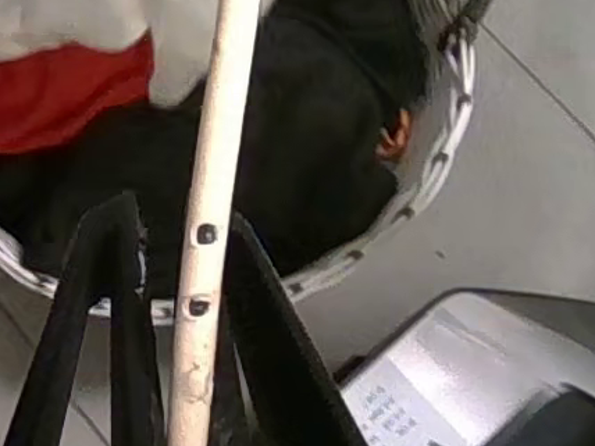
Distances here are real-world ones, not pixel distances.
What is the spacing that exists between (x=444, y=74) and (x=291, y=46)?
0.332 feet

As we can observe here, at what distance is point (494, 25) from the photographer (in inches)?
41.91

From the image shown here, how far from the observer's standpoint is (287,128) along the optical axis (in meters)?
0.63

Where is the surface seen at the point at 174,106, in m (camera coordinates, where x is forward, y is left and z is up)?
(0.577, 0.080, 0.074)

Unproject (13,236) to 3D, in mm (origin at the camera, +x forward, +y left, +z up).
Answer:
(561, 183, -8)

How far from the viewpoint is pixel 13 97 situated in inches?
21.67

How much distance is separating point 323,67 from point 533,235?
0.43 metres

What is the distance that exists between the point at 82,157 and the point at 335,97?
18.2 cm

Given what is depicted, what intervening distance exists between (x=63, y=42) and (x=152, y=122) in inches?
3.52

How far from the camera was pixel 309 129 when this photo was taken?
0.63 meters

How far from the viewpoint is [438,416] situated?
25.85 inches

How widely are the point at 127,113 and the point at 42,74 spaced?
6.1 centimetres

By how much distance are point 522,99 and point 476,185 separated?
115 millimetres

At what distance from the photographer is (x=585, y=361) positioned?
26.89 inches

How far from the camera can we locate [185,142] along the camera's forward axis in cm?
58.2

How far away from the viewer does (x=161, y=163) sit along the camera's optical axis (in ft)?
1.88

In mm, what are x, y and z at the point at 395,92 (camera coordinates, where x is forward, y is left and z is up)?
(656, -62, 89)

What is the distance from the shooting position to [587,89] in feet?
3.49
